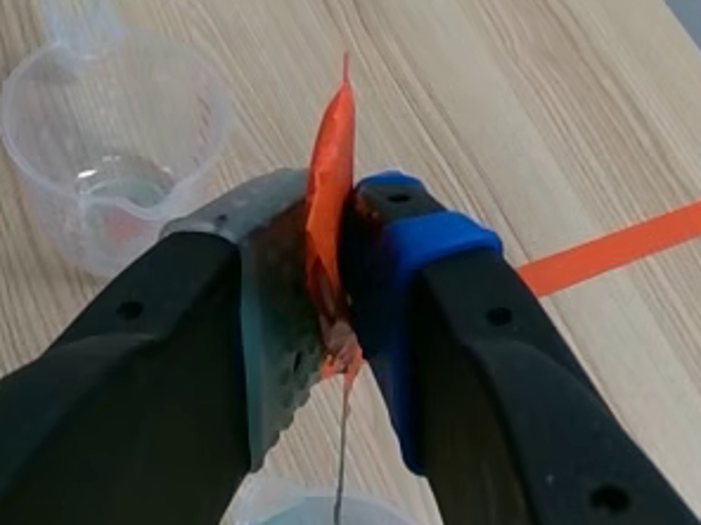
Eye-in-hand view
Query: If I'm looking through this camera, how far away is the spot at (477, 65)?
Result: 55.8 cm
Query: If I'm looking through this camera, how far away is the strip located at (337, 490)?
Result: 41.4 cm
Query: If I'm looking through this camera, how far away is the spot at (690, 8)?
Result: 108.4 cm
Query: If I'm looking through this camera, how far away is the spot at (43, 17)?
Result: 51.7 cm
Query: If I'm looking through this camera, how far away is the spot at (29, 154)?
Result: 40.7 cm
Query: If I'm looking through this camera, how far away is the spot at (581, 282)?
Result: 50.0 cm
